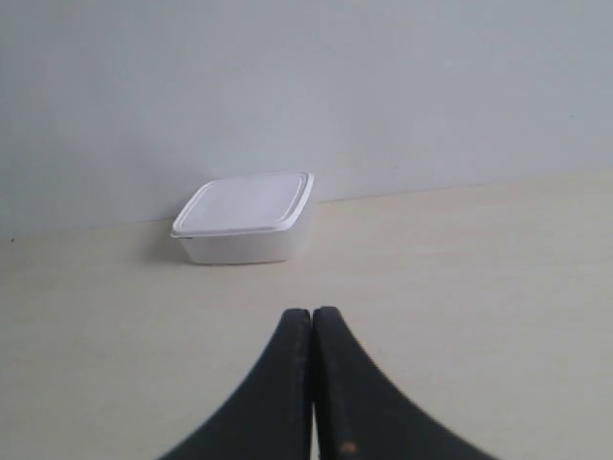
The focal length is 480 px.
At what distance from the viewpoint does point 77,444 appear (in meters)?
0.488

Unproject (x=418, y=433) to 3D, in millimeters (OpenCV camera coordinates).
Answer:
(15, 28, 68)

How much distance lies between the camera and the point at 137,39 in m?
0.595

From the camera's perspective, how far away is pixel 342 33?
0.543 meters

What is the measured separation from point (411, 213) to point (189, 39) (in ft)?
1.179

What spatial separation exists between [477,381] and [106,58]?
1.895ft

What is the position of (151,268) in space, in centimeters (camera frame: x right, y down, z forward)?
(-22.6, 5.6, 70.0)

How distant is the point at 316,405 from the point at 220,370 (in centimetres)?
43.4

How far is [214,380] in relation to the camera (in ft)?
1.663

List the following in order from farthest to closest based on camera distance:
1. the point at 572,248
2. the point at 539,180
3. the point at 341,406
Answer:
the point at 539,180 → the point at 572,248 → the point at 341,406

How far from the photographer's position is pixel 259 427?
0.070 meters

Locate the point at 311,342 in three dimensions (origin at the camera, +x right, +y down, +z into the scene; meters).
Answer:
(0.001, 0.023, 0.100)

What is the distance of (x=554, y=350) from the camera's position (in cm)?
42.9

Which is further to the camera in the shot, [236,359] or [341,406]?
[236,359]

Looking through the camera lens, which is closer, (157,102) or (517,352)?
(517,352)

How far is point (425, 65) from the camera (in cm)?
55.1

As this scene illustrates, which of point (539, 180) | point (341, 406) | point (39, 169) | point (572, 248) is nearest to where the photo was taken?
point (341, 406)

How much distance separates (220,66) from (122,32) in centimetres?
12.8

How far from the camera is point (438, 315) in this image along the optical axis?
0.493 m

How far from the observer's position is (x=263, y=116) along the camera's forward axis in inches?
24.94

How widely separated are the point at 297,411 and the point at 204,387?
45.9 cm

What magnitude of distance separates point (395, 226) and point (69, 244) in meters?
0.559
